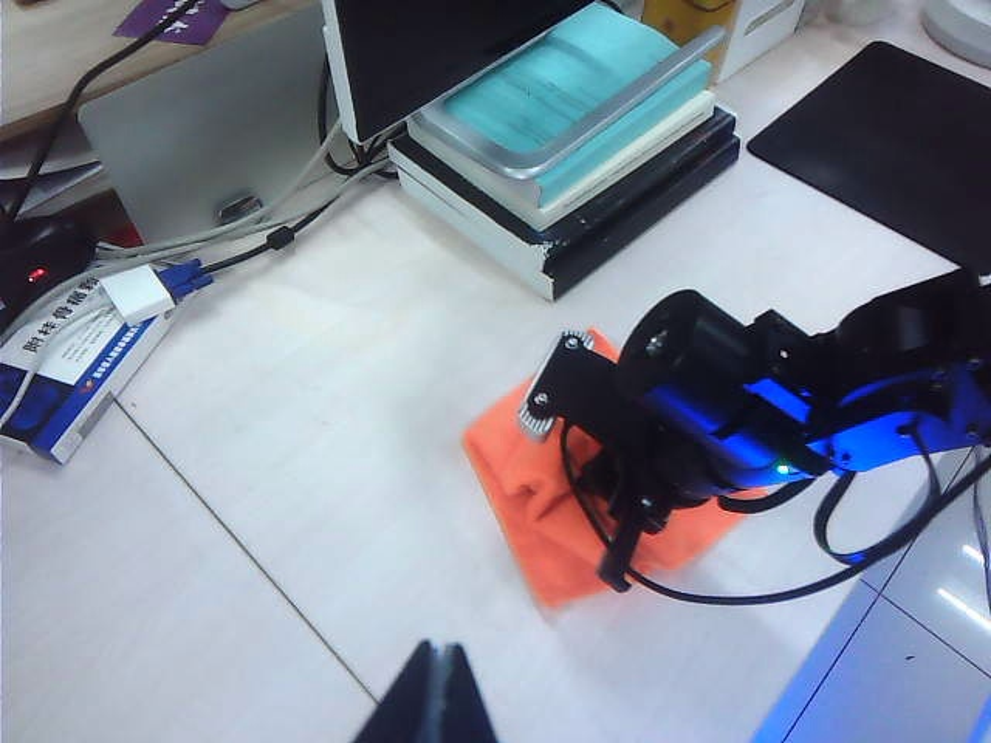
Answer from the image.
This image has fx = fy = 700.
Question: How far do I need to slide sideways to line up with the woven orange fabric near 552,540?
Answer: 3.6 centimeters to the right to line up with the woven orange fabric near 552,540.

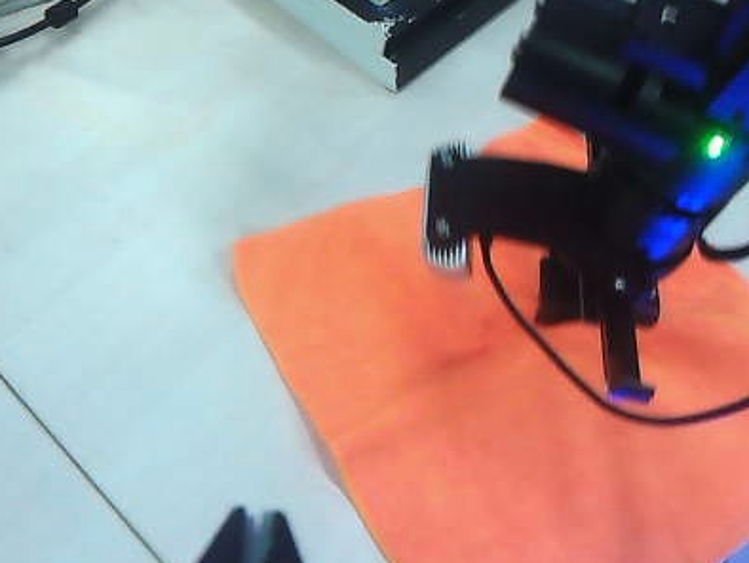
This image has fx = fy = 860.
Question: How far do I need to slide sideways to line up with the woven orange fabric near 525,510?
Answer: 10.5 centimeters to the right to line up with the woven orange fabric near 525,510.

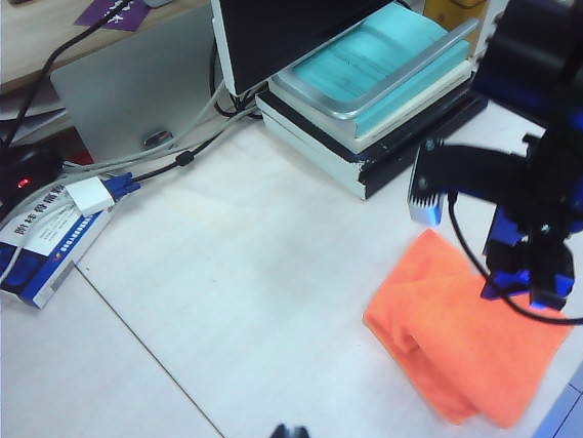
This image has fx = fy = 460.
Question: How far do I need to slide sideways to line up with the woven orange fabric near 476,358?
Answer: 15.7 centimeters to the right to line up with the woven orange fabric near 476,358.

